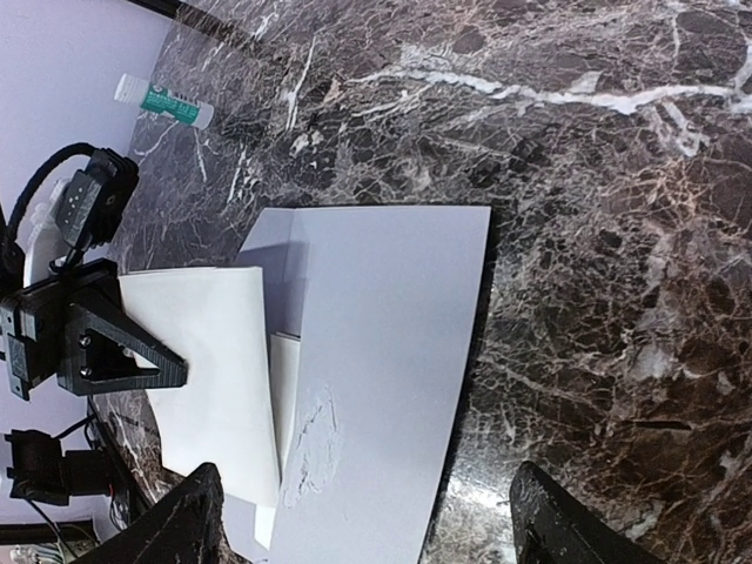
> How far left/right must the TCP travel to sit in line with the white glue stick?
I'd say 18.8 cm left.
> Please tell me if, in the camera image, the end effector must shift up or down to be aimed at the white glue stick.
Move the hand up.
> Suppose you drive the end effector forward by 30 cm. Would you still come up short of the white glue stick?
no
